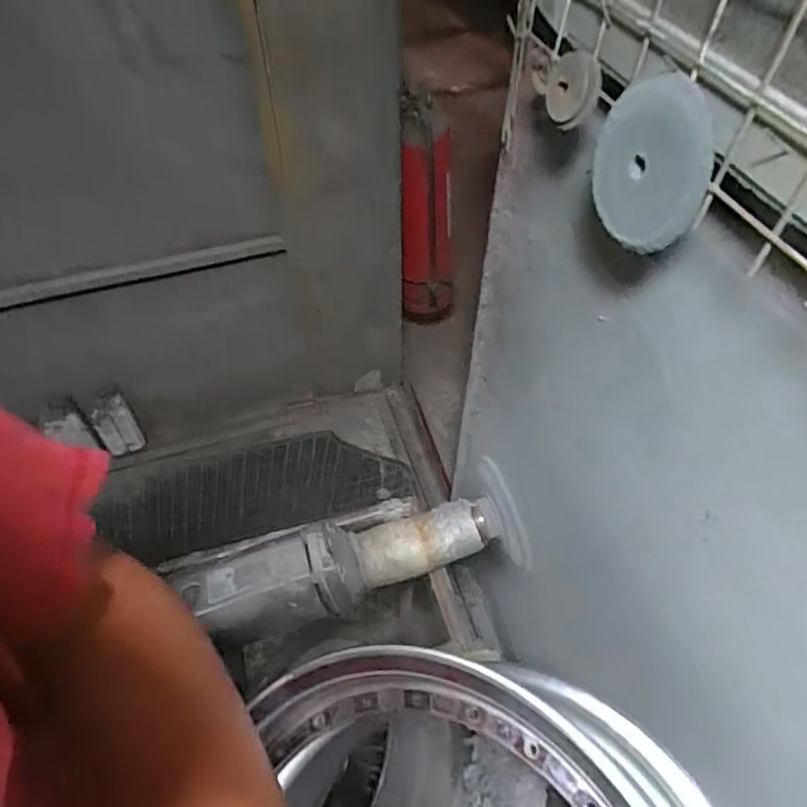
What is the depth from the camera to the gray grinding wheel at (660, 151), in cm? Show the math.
Edge pixels: (651, 75), (651, 254)
Physical size parallel to the image plane ≈ 12.9 cm
Apparent size = 254 - 75 = 179 px
Focal length ≈ 580 px
Distance from the camera = focal length × physical size / apparent size = 580 × 12.9 / 179 = 41.8 cm
